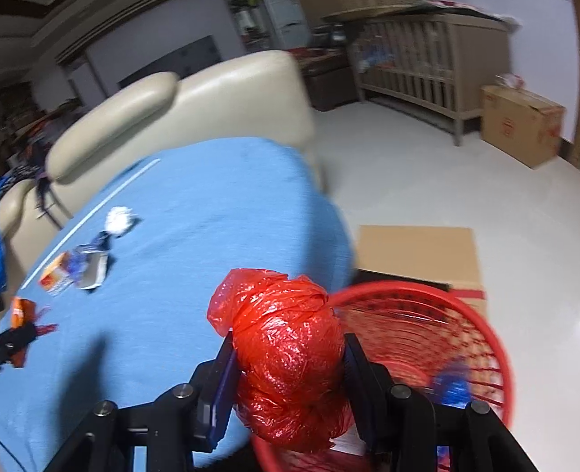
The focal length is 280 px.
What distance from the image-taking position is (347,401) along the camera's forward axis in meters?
0.09

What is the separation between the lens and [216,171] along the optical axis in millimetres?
491

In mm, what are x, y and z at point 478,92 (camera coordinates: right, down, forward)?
(1109, -889, 1198)

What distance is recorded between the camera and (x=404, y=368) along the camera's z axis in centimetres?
30.7

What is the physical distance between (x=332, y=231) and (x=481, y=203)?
108.7 cm

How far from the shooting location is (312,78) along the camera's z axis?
7.056 ft

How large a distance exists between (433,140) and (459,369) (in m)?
1.67

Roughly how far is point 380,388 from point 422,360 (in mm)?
282

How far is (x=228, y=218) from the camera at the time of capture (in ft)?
1.17

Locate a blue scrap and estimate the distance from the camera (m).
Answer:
(452,387), 0.210 m

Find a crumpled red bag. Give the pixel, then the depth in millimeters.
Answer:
[290,353], 88 millimeters

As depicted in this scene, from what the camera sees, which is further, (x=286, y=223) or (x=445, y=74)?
(x=445, y=74)

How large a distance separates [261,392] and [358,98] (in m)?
2.71

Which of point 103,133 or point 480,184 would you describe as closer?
point 103,133

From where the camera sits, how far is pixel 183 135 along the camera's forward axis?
742 mm

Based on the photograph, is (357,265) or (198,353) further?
(357,265)

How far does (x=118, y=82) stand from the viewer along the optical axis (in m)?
3.24

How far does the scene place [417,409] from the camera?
2.31 inches

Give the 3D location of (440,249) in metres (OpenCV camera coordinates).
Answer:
(0.257, 0.019, 0.422)

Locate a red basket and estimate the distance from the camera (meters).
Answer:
(490, 353), 0.187 meters

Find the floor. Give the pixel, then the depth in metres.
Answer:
[508, 218], 0.925 metres
